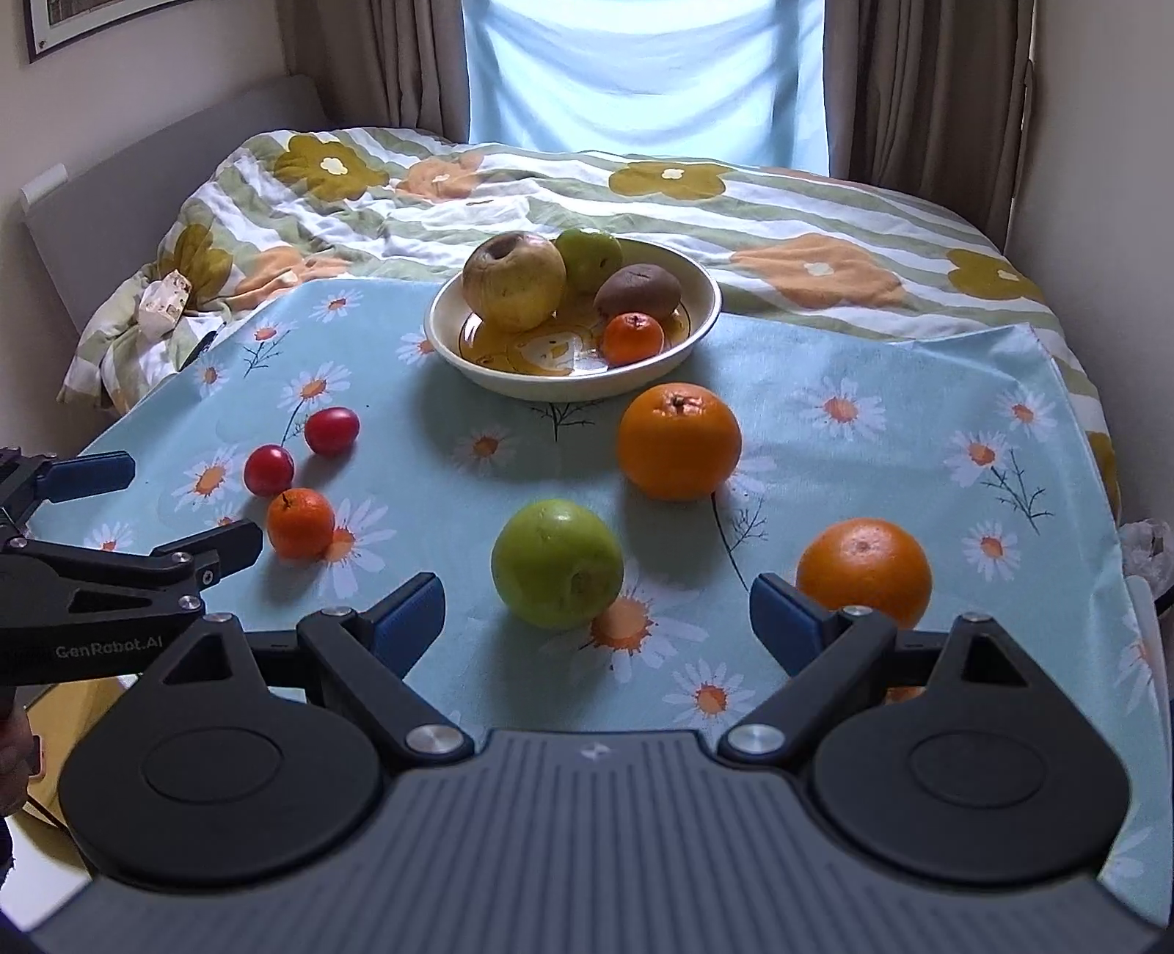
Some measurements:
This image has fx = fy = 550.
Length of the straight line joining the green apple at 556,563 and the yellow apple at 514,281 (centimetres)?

Best guess: 20.5 centimetres.

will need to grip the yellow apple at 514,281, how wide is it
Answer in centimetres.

It's about 7.0 centimetres across.

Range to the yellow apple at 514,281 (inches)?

The camera is 13.3 inches from the yellow apple at 514,281.

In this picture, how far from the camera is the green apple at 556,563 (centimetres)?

It's 20.3 centimetres away.

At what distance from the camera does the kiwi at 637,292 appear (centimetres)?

The kiwi at 637,292 sits about 35.1 centimetres away.

